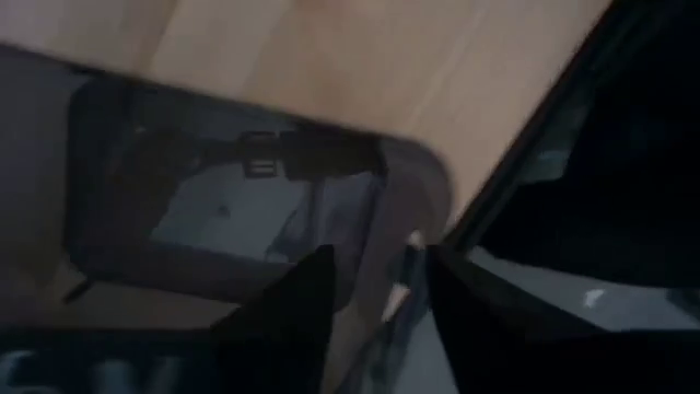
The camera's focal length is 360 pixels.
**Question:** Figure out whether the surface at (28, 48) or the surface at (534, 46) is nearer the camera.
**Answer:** surface at (28, 48)

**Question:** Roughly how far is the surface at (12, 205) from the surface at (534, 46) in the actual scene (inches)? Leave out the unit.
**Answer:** 13.3

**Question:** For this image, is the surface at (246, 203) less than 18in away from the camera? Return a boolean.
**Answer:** True

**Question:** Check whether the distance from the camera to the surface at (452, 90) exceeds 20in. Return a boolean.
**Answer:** False

